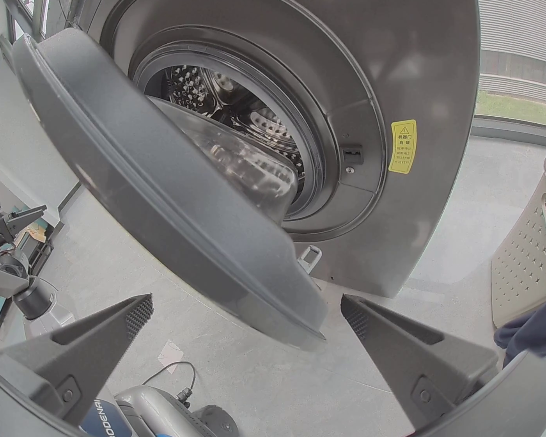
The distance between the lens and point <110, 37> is 13.5 centimetres.
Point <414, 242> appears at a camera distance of 25.4 centimetres.
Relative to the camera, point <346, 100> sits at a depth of 14.1 centimetres.
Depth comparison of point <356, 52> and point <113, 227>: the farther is point <113, 227>.
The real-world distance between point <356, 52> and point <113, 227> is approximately 169.7 centimetres.
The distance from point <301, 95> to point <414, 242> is 23.8 centimetres.
